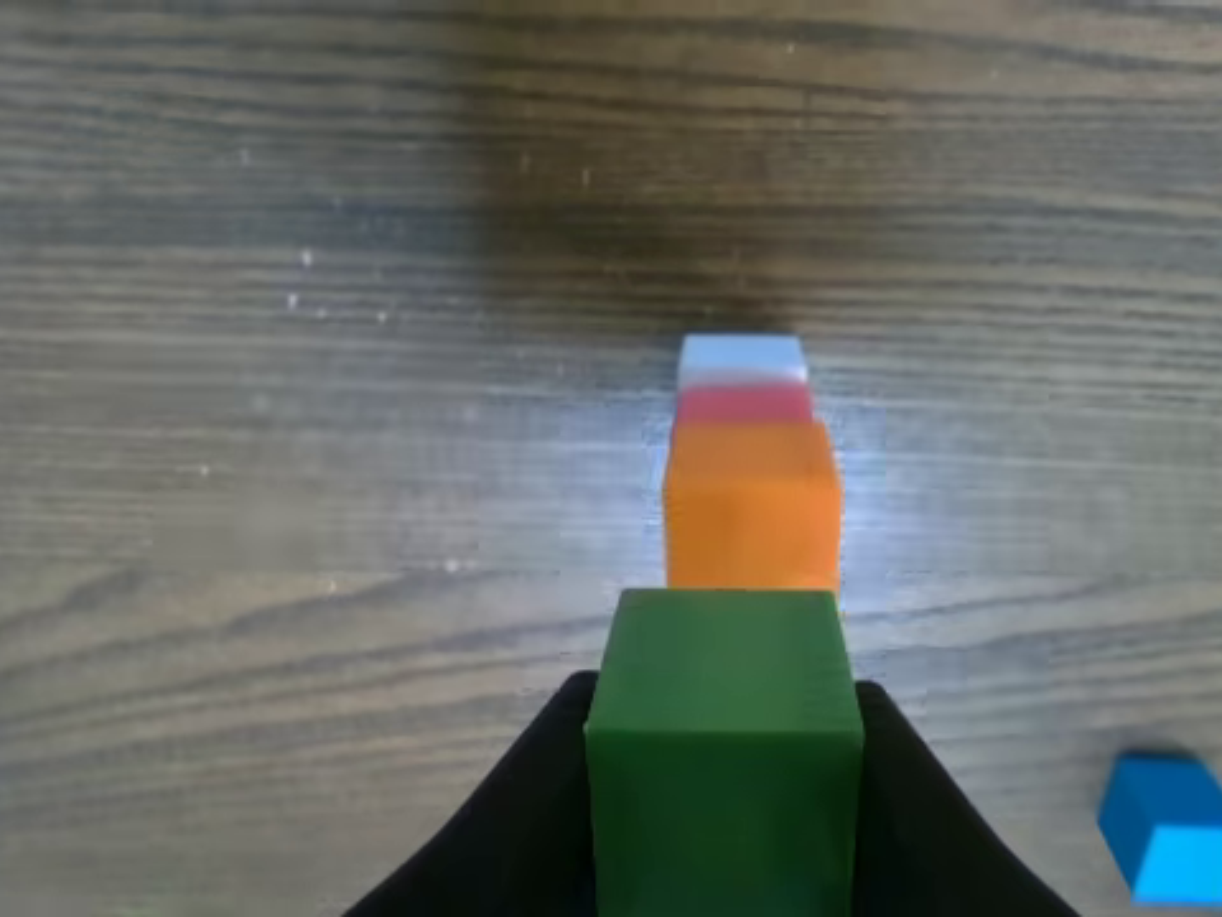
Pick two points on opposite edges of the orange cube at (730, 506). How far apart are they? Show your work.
True size ≈ 2.6 cm
Opposite edges: (665, 506), (838, 506)
Apparent size = 838 - 665 = 173 px
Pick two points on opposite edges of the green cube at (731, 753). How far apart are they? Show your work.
True size ≈ 2.8 cm
Opposite edges: (589, 753), (861, 753)
Apparent size = 861 - 589 = 272 px
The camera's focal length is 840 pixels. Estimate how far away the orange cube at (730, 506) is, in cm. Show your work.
Depth = focal length × true size / apparent size = 840 × 2.6 / 173 = 12.6 cm
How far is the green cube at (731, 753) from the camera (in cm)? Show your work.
Depth = focal length × true size / apparent size = 840 × 2.8 / 272 = 8.6 cm
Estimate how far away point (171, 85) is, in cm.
17.2
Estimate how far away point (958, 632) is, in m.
0.219
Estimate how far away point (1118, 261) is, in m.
0.182
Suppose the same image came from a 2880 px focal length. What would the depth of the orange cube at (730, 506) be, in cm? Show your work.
Depth = focal length × true size / apparent size = 2880 × 2.6 / 173 = 43.3 cm
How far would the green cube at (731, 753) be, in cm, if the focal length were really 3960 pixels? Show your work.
Depth = focal length × true size / apparent size = 3960 × 2.8 / 272 = 40.8 cm
